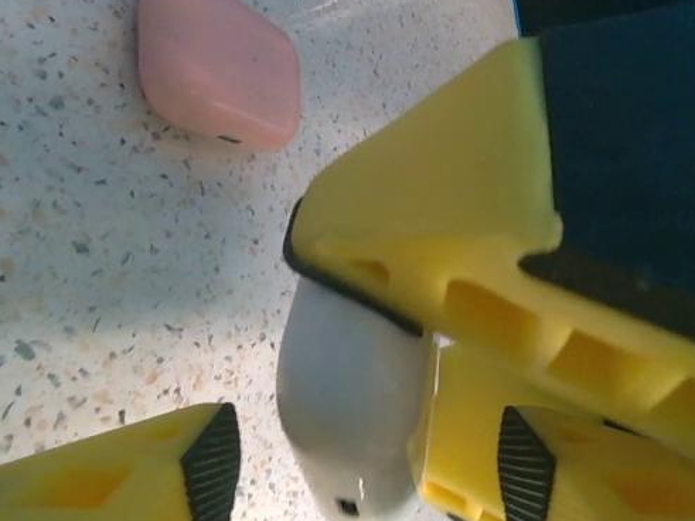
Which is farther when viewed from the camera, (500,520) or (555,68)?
(500,520)

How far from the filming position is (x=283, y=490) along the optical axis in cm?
18.4

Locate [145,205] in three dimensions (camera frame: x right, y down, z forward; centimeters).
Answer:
(-5.5, -1.5, 15.0)

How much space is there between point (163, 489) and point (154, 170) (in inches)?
4.19

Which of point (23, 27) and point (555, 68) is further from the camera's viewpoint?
point (23, 27)

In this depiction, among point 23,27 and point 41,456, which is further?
point 23,27

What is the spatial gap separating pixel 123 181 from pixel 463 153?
0.112 m

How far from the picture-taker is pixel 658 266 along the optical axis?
0.044 metres

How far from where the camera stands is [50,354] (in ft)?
0.405

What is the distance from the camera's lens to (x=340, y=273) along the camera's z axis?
7.4 centimetres

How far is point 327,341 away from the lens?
0.074 m

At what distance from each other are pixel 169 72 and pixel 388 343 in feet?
0.346

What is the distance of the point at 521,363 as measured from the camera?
0.063m

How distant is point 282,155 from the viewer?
206 mm

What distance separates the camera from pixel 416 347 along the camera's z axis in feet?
0.247

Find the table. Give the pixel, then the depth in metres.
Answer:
(36,289), 0.122 metres

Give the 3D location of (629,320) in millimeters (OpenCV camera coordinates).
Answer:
(25, 5, 49)
